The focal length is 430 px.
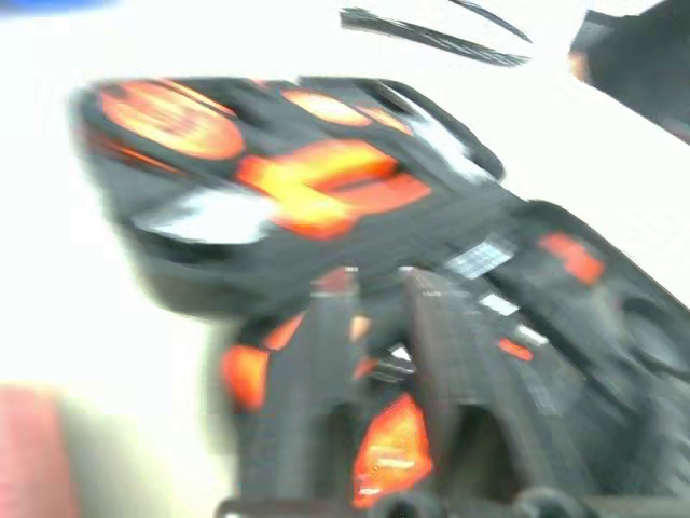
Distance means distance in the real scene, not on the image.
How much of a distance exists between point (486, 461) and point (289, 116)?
213 mm

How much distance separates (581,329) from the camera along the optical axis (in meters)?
0.206

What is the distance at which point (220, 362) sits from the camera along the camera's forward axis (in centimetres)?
14.4

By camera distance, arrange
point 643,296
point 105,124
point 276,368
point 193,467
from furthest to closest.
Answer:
point 643,296 > point 105,124 > point 193,467 > point 276,368

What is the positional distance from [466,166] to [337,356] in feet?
0.780

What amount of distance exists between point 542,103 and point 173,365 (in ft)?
1.736

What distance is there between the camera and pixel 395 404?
0.145 meters

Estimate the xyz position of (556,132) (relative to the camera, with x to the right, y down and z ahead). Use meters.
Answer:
(0.227, -0.136, 0.455)

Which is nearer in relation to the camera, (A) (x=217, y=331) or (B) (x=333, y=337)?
(B) (x=333, y=337)

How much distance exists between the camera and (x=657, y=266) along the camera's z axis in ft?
1.054

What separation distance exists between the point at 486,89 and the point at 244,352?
1.450 feet

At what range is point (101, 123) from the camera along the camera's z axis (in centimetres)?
17.9

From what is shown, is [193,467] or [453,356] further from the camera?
[193,467]

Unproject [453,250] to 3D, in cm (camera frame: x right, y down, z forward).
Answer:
(5.3, -0.4, 21.0)

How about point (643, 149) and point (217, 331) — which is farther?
point (643, 149)

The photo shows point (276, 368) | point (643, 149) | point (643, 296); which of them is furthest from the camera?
point (643, 149)

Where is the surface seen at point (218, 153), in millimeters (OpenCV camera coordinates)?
(-57, -48, 193)

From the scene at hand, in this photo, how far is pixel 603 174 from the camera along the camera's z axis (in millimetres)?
414

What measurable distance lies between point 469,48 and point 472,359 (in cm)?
54.4

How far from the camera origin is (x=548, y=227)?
260 mm

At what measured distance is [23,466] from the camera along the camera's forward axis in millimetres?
107

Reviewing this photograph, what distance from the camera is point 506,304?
199 millimetres

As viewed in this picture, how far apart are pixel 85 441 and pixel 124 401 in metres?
0.014
